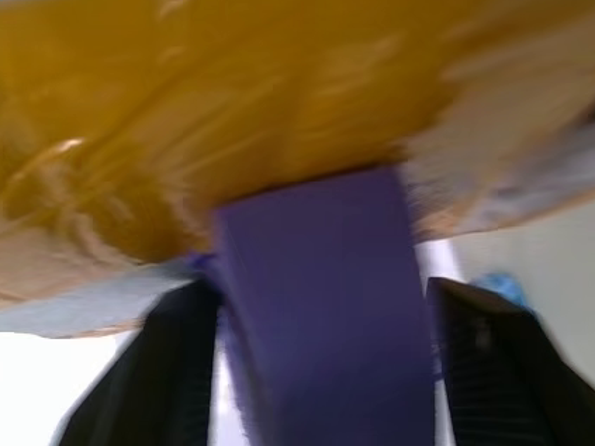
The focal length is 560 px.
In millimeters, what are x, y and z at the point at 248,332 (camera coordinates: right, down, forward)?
(-6, 14, 71)

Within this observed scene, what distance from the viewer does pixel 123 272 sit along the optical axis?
95 mm

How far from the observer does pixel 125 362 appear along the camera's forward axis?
0.238 ft

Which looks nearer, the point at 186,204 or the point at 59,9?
the point at 59,9

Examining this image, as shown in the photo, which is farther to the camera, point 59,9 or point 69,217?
point 69,217

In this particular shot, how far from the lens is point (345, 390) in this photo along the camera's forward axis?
0.240 ft

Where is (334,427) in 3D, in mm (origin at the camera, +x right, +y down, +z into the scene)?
(5, 28, 74)

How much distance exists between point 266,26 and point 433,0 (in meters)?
0.017

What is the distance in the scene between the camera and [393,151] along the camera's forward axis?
0.074 meters

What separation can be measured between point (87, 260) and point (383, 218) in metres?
0.046

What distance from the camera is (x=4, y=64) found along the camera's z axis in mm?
53

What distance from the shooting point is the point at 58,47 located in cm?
5.3

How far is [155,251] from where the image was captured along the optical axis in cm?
8.8

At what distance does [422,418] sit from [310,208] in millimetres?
34

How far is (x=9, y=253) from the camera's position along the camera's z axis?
0.076 m

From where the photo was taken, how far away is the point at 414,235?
74 millimetres

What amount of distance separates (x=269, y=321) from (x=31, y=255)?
0.036m

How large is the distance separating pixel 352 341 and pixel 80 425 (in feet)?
0.117

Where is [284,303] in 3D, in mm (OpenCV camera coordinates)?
(-2, 10, 70)

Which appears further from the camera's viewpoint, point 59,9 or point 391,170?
point 391,170

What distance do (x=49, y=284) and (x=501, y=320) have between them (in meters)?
0.072
